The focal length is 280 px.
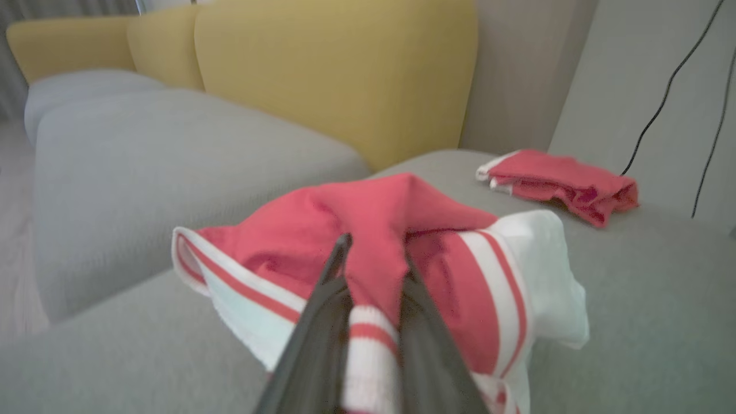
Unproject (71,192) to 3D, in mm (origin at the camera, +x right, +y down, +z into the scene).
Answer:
(-482, -45, 433)

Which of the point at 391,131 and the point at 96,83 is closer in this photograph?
the point at 391,131

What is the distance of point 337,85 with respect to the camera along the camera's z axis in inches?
26.37

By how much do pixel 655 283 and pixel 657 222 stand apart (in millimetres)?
152

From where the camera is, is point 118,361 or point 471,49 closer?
point 118,361

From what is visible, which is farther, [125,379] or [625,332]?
[625,332]

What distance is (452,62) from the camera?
2.062 ft

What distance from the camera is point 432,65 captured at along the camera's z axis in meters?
0.58

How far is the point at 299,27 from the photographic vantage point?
0.69 m

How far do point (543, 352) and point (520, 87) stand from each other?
0.71 meters

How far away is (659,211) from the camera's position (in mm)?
384

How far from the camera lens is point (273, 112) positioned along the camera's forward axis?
2.991 feet

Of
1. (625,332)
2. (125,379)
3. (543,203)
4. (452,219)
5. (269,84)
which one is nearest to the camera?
(452,219)

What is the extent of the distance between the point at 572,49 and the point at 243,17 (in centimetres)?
93.1

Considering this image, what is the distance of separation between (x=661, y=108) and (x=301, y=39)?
2.986ft

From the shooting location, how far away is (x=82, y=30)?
1666 millimetres

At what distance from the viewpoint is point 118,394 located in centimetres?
16.8

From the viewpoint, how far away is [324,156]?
58.6cm

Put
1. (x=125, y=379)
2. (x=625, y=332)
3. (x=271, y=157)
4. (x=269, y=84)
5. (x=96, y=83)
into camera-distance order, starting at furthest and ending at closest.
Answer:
(x=96, y=83) → (x=269, y=84) → (x=271, y=157) → (x=625, y=332) → (x=125, y=379)

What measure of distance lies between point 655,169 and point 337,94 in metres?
0.84

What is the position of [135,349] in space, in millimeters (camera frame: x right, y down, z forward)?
(-166, 93, 194)

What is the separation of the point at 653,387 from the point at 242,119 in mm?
853

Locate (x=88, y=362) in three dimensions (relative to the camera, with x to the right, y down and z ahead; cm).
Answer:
(-19.6, 10.0, 18.5)
